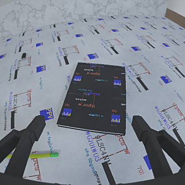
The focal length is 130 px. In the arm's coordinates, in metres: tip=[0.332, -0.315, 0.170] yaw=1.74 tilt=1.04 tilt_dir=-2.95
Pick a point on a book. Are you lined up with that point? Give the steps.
Book: at (96, 99)
Spot straight below the gripper: (90, 144)
Offset right in the picture ≈ 0.013 m
Offset up in the picture ≈ 0.090 m
Picture right, in the arm's axes = (cos(yaw), sin(yaw)) = (cos(1.74), sin(1.74)) = (-0.168, 0.986)
Picture up, in the arm's axes = (-sin(yaw), cos(yaw)) = (-0.986, -0.168)
Move = offset right * picture right + offset up * picture up = 0.013 * (-0.168, 0.986) + 0.090 * (-0.986, -0.168) = (-0.091, -0.002) m
Goal = tip + move = (0.332, -0.315) + (-0.091, -0.002) = (0.241, -0.317) m
Length of the move = sqrt((-0.091)^2 + (-0.002)^2) = 0.091 m
Lined up (within 0.02 m)? 0.091 >= 0.02, so no
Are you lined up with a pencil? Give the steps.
Pencil: at (39, 155)
Spot straight below the gripper: (90, 144)
Offset right in the picture ≈ -0.088 m
Offset up in the picture ≈ -0.029 m
Picture right, in the arm's axes = (cos(yaw), sin(yaw)) = (cos(1.74), sin(1.74)) = (-0.168, 0.986)
Picture up, in the arm's axes = (-sin(yaw), cos(yaw)) = (-0.986, -0.168)
Move = offset right * picture right + offset up * picture up = -0.088 * (-0.168, 0.986) + (-0.029) * (-0.986, -0.168) = (0.043, -0.082) m
Goal = tip + move = (0.332, -0.315) + (0.043, -0.082) = (0.375, -0.397) m
Length of the move = sqrt(0.043^2 + (-0.082)^2) = 0.093 m
Lined up (within 0.02 m)? 0.093 >= 0.02, so no
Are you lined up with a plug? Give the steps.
Plug: at (23, 56)
Spot straight below the gripper: (90, 144)
Offset right in the picture ≈ -0.221 m
Offset up in the picture ≈ 0.272 m
Picture right, in the arm's axes = (cos(yaw), sin(yaw)) = (cos(1.74), sin(1.74)) = (-0.168, 0.986)
Picture up, in the arm's axes = (-sin(yaw), cos(yaw)) = (-0.986, -0.168)
Move = offset right * picture right + offset up * picture up = -0.221 * (-0.168, 0.986) + 0.272 * (-0.986, -0.168) = (-0.231, -0.264) m
Goal = tip + move = (0.332, -0.315) + (-0.231, -0.264) = (0.101, -0.579) m
Length of the move = sqrt((-0.231)^2 + (-0.264)^2) = 0.351 m
Lined up (within 0.02 m)? 0.351 >= 0.02, so no
